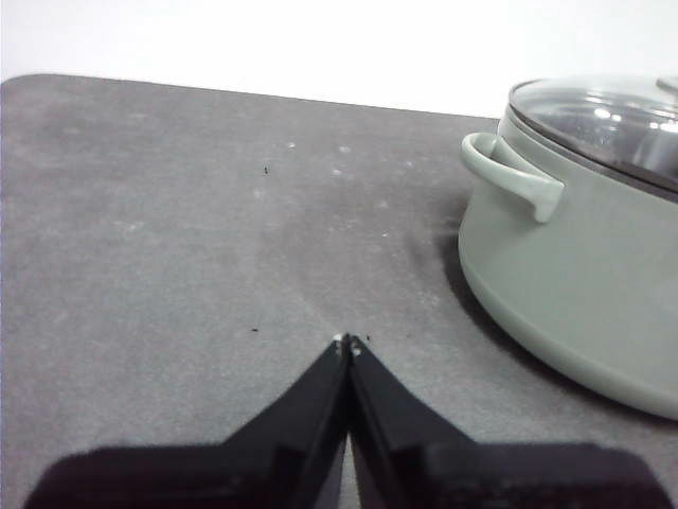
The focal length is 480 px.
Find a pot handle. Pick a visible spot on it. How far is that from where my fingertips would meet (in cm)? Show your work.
Where the fingertips would meet: pixel (346, 352), depth ≈ 13.3 cm
Pot handle: pixel (525, 180), depth ≈ 24.9 cm
Forward = object depth − fingertip depth = 24.9 − 13.3 = 11.6 cm
Right of the fingertips ≈ 9.2 cm
Down from the fingertips ≈ -6.5 cm
Straight-line distance = √(forward² + right² + down²) = √(11.6² + 9.2² + (-6.5)²) = 16.2 cm
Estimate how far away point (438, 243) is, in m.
0.424
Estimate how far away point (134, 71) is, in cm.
68.4
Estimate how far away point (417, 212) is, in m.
0.468
